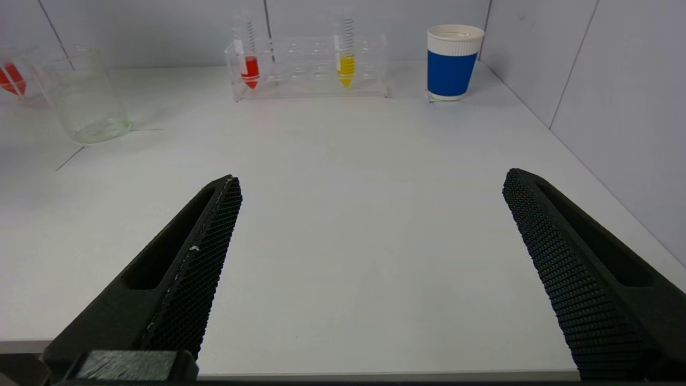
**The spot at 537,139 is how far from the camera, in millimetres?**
429 mm

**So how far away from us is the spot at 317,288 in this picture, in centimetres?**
26.2 cm

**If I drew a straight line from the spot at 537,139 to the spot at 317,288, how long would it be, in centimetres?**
33.8 cm

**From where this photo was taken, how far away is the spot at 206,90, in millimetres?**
582 mm

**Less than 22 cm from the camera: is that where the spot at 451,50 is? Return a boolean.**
false

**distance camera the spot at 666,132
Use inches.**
11.1 in

